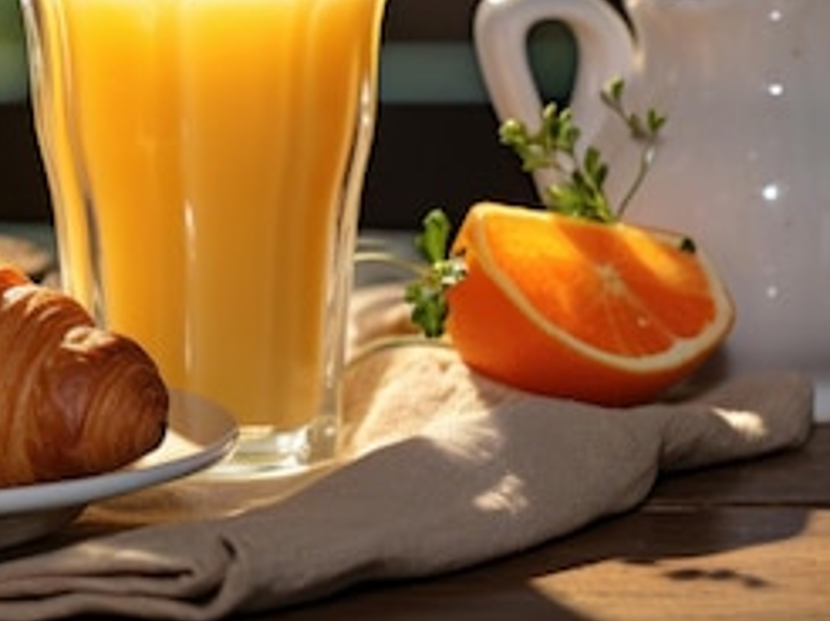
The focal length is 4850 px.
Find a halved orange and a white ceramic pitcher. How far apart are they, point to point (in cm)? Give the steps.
Halved orange: pixel (582, 305), depth: about 104.0 cm
White ceramic pitcher: pixel (774, 129), depth: about 107.8 cm
Offset across the image: about 6.0 cm
Depth offset = 107.8 - 104.0 = 3.8 cm
Total distance = sqrt(offset across the image^2 + depth offset^2) = sqrt(6.0^2 + 3.8^2) = 7.1 cm
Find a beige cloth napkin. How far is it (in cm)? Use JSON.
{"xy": [163, 538], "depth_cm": 88.7}
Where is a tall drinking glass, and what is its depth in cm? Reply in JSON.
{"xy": [207, 82], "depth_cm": 102.7}
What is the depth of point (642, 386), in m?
1.039
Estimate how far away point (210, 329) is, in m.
1.027
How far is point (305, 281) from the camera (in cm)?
103.5
